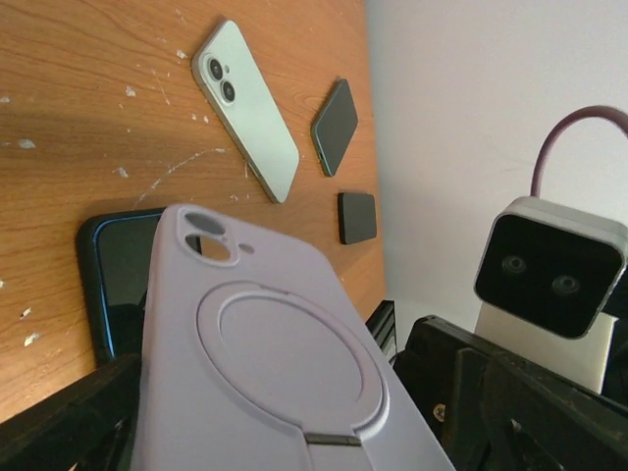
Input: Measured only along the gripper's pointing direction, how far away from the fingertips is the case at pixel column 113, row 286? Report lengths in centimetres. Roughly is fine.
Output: about 9 centimeters
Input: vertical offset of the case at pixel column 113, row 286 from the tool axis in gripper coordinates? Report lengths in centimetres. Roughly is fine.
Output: down: 3 centimeters
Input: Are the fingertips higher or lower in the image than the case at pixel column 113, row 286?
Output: lower
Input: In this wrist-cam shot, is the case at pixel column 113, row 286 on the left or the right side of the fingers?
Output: left
